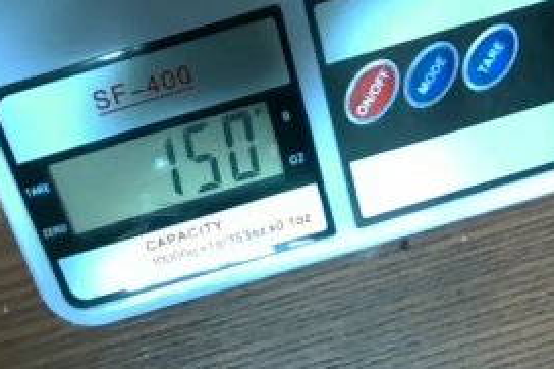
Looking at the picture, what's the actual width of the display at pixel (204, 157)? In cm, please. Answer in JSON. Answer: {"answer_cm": 1.8}
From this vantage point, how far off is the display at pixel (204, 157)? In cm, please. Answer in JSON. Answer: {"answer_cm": 15.5}
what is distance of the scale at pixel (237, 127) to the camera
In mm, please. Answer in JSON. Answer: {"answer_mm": 153}
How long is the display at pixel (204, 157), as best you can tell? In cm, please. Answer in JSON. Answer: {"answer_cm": 5.2}
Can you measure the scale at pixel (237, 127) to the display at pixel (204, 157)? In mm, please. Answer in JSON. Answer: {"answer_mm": 10}
